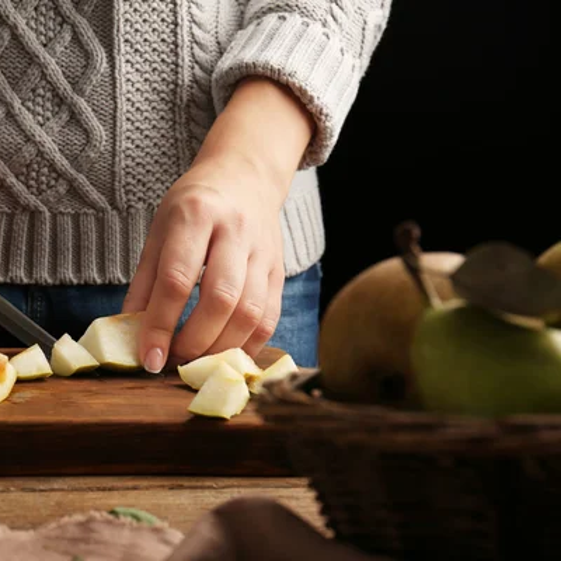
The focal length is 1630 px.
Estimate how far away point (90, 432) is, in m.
0.94
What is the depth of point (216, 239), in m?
1.05
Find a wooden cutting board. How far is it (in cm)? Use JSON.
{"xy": [17, 434], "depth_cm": 93.7}
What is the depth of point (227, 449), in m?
0.93
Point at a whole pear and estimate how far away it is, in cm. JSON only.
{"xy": [379, 330], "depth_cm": 74.6}
